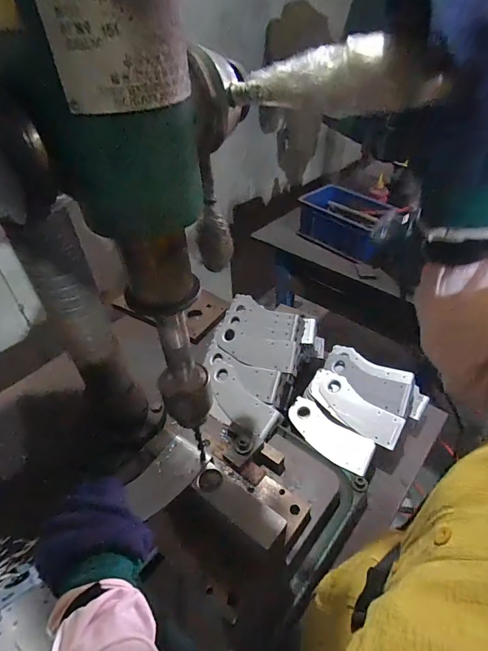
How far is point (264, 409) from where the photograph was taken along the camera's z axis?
64.9cm

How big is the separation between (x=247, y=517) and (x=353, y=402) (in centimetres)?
33.5

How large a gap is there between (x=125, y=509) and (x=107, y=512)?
19mm

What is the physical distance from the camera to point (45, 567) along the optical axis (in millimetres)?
366

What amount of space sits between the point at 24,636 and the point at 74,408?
1.415ft

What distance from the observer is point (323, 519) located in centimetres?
54.4

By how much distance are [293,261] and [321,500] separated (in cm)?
92.5

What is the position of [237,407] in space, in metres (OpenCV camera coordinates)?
(-0.011, 0.153, 0.671)

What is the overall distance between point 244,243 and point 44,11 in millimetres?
1179

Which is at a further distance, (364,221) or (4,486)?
(364,221)

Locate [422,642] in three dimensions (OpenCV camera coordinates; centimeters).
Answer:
(8.8, 15.6, 16.8)

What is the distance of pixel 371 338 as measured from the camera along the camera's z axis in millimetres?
1401

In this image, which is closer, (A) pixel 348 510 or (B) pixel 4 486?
(A) pixel 348 510

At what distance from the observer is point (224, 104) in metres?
0.28

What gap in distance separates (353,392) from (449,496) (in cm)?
45.0

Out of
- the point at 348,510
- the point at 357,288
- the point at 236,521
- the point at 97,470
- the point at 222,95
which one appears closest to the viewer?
the point at 222,95

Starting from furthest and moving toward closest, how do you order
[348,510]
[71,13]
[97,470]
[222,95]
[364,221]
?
[364,221] → [97,470] → [348,510] → [222,95] → [71,13]

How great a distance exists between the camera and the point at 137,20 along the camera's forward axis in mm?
172

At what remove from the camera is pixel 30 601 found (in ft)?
1.48

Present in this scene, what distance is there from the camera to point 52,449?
0.76 meters

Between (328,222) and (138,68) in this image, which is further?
(328,222)

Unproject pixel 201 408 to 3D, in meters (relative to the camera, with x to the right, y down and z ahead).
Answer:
(-0.043, 0.087, 0.379)

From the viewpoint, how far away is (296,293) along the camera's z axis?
1.42 m
